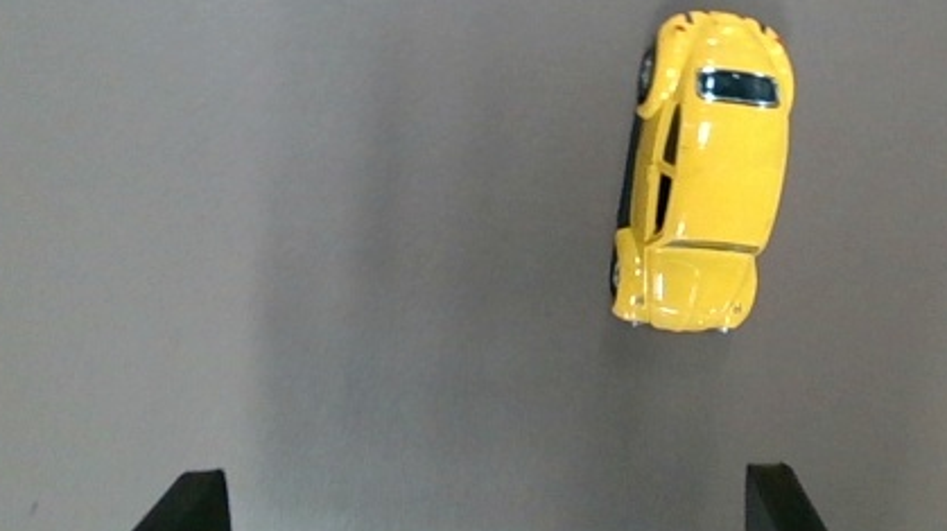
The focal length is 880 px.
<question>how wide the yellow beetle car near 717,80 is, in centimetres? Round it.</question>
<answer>roughly 5 centimetres</answer>
